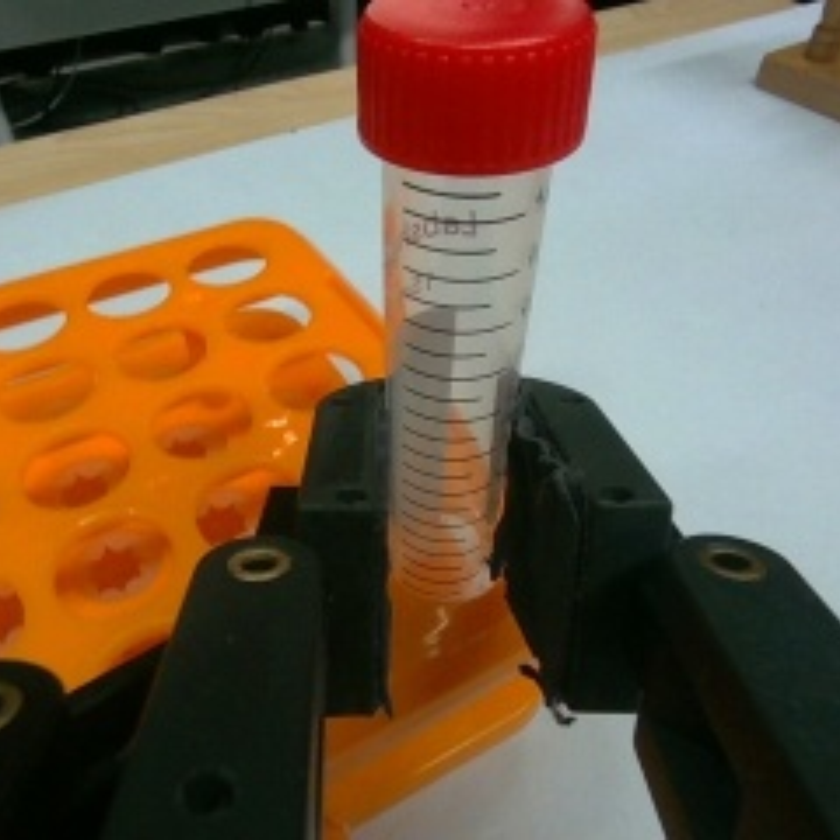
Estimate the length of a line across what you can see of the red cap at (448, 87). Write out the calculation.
Actual size ≈ 1.8 cm
Edges: (358, 87), (589, 87)
Apparent size = 589 − 358 = 231 px
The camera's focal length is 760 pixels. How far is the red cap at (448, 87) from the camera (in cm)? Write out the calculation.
Distance from the camera = focal length × actual size ÷ apparent size = 760 × 1.8 ÷ 231 = 5.9 cm
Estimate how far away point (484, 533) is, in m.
0.097
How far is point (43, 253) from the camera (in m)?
0.257
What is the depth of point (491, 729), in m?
0.111
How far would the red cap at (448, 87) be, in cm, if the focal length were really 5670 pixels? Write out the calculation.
Distance from the camera = focal length × actual size ÷ apparent size = 5670 × 1.8 ÷ 231 = 44.2 cm
